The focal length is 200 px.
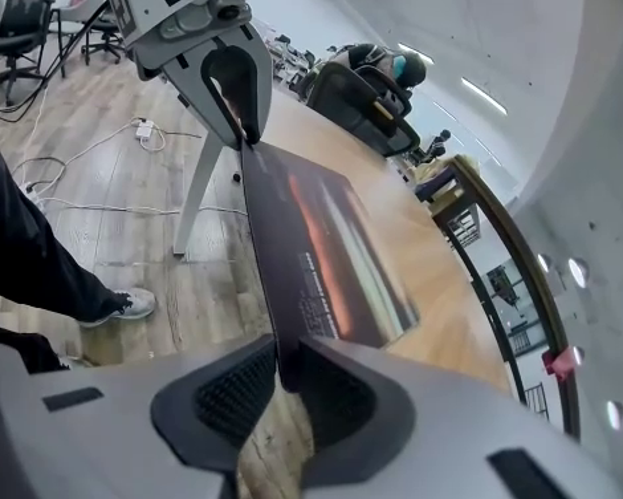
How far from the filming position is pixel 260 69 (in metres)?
0.142

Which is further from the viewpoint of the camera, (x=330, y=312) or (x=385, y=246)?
(x=385, y=246)

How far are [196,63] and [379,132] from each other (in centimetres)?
84.5

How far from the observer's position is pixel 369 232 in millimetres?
257

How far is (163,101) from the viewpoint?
1191 mm

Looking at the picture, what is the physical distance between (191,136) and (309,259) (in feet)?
5.453

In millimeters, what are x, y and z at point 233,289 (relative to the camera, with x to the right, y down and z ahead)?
(-389, 209, 955)

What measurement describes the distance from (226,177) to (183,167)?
1.015ft

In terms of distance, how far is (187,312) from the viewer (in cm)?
75.0

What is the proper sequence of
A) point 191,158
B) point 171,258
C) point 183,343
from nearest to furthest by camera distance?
point 183,343
point 171,258
point 191,158

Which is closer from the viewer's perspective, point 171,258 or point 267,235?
point 267,235

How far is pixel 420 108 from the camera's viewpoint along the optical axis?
4.256 metres

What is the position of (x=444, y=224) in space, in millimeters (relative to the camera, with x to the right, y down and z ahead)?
(612, -105, 842)

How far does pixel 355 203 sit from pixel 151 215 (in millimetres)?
1038

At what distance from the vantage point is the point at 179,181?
39.60 inches

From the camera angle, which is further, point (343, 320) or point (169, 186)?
point (169, 186)

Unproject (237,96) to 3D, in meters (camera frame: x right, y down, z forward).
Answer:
(-0.072, -0.157, 0.162)

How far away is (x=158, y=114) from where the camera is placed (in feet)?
3.599

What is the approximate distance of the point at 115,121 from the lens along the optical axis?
0.826 meters

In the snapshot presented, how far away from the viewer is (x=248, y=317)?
3.053 ft

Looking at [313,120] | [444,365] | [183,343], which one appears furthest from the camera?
[183,343]

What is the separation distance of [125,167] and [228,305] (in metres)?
0.986

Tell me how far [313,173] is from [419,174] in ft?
3.157
